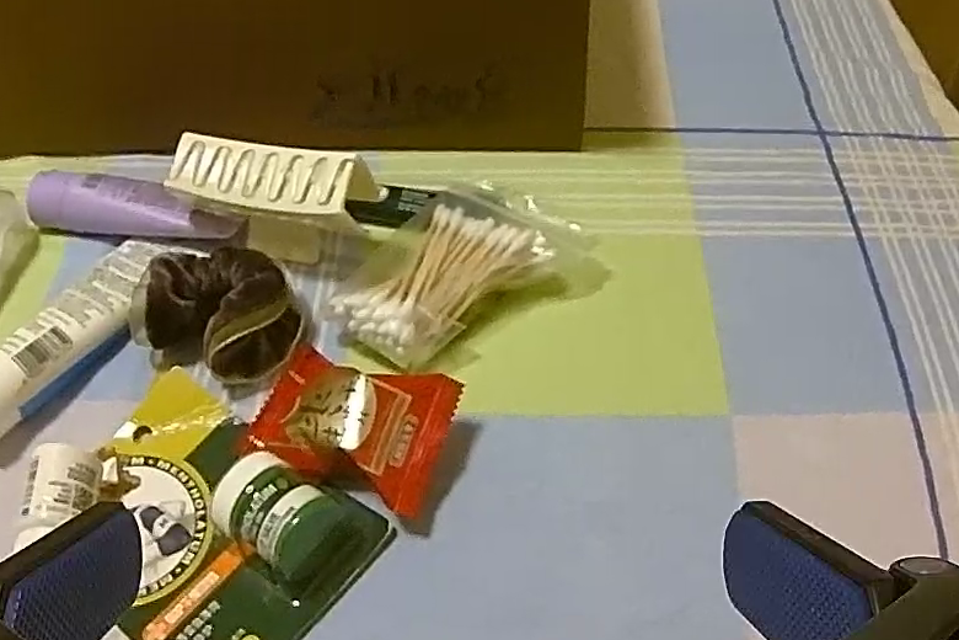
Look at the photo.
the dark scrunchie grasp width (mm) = 65
